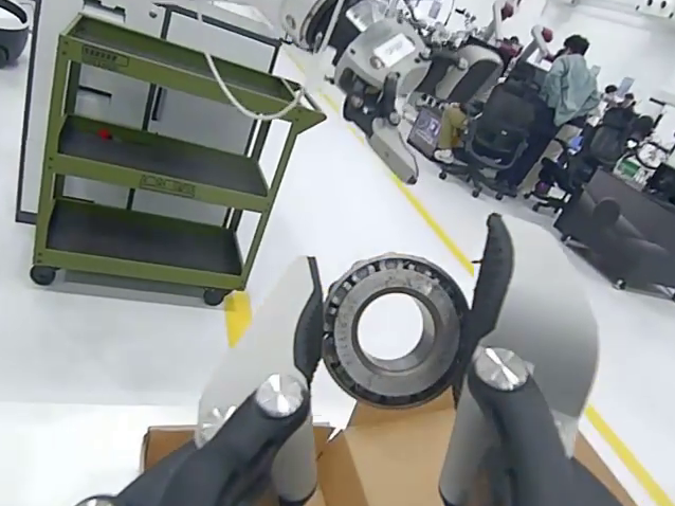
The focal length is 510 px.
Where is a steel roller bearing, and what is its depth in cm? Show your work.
Position in the image: (391, 383)
Edge pixels: (396, 255), (396, 407)
Span in pixels = 407 − 255 = 152 px
Physical span ≈ 3.6 cm
Depth = focal length × physical span / span in pixels = 510 × 3.6 / 152 = 12.1 cm
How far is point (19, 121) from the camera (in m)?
2.32
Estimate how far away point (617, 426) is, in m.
2.12
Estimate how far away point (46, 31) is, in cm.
145.4
